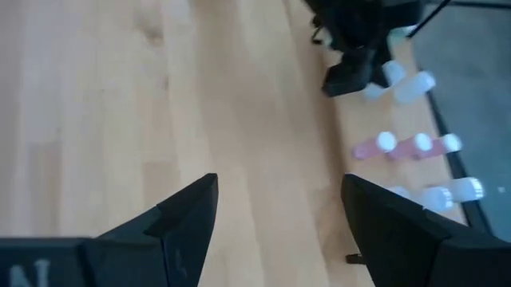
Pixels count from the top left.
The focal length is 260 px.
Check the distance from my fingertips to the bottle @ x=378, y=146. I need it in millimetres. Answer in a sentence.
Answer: The gap between the jaw tips and the bottle @ x=378, y=146 is about 282 millimetres.
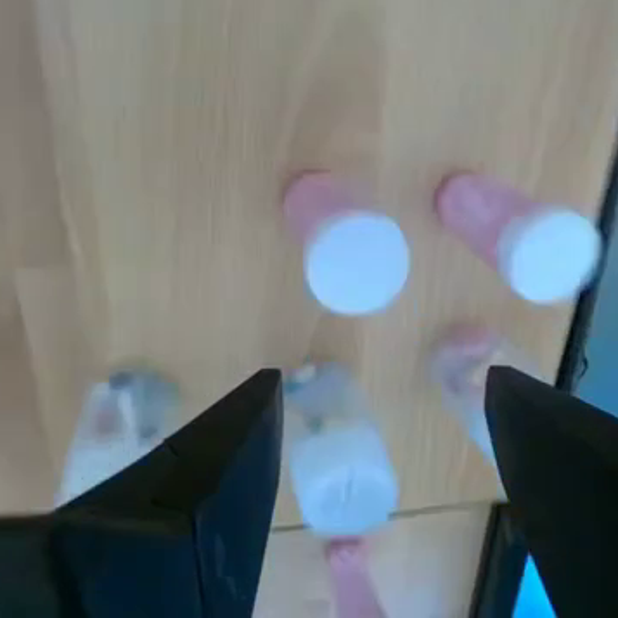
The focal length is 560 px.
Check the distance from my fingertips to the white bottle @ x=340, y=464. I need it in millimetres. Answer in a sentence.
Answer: The gap between the jaw tips and the white bottle @ x=340, y=464 is about 64 millimetres.
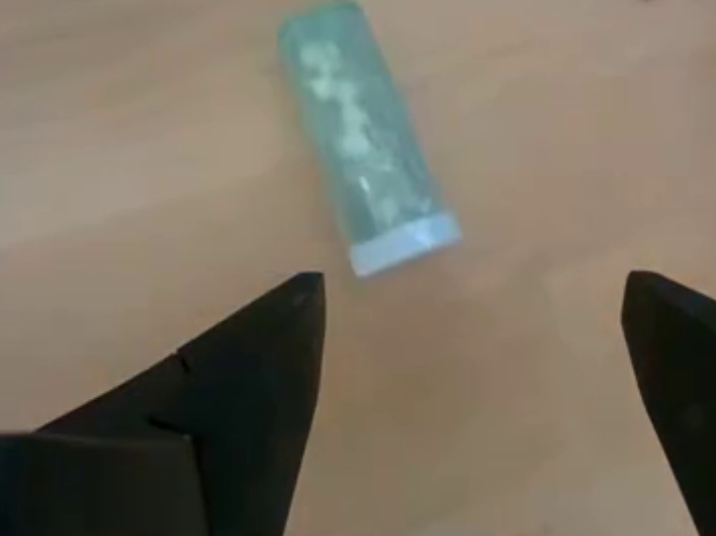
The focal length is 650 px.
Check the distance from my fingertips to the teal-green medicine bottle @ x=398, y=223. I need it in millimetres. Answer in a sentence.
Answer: The gap between the jaw tips and the teal-green medicine bottle @ x=398, y=223 is about 45 millimetres.
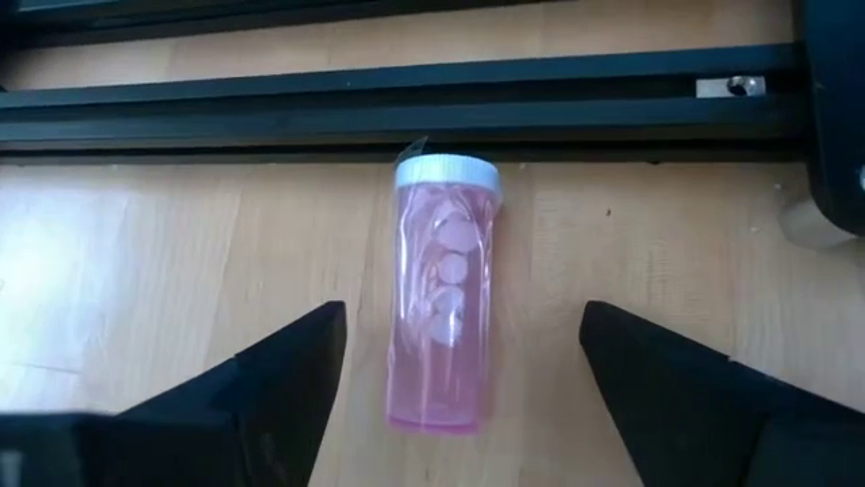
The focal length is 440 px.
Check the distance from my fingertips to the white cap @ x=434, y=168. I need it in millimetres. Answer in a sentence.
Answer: The gap between the jaw tips and the white cap @ x=434, y=168 is about 38 millimetres.
